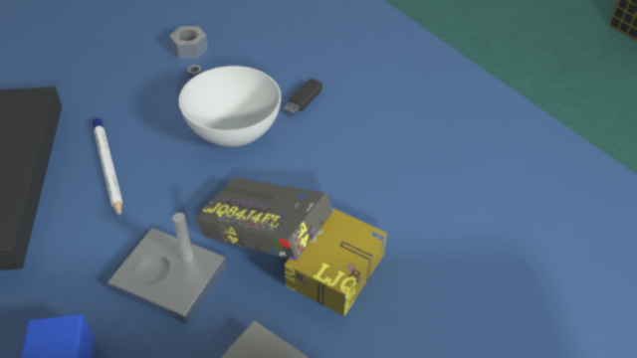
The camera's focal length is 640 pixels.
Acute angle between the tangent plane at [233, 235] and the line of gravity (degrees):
0 deg
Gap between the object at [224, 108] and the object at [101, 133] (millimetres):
72 millimeters
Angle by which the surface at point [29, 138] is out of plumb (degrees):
90 deg
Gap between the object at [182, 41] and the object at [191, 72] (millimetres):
20 millimeters
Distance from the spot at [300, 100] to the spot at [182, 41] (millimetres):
145 millimeters
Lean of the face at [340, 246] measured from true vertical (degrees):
90 deg
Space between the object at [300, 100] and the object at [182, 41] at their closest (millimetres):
119 millimeters
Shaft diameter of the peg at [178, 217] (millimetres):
8 millimeters
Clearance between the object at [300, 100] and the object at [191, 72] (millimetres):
97 millimeters
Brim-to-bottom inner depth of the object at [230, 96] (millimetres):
40 millimeters
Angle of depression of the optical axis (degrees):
47 deg
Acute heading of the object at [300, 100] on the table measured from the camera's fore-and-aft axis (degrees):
30 deg
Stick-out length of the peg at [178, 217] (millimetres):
46 millimeters
